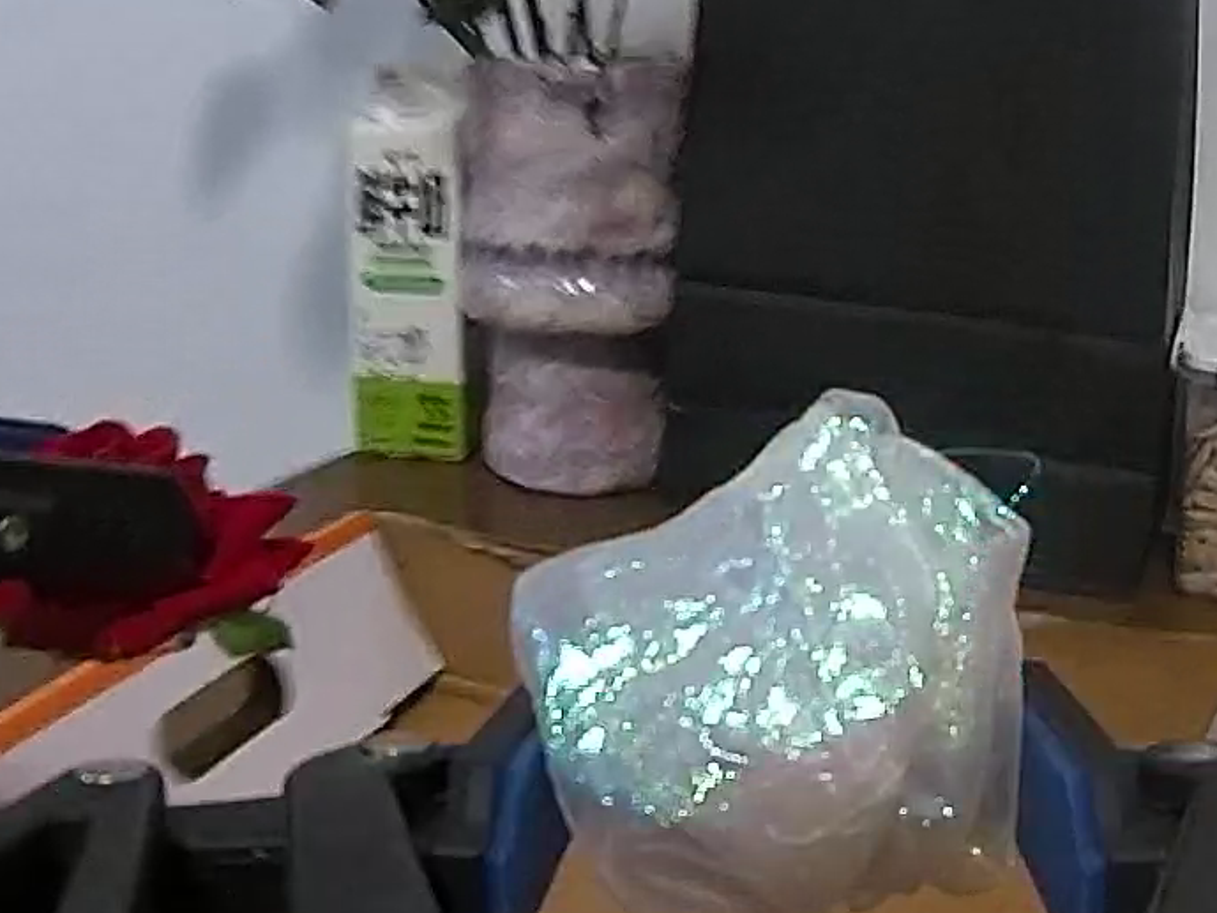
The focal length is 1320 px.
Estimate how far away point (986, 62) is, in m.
0.60
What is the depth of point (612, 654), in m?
0.12
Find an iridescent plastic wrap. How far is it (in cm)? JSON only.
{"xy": [778, 686], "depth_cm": 11.8}
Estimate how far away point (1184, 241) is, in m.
0.59
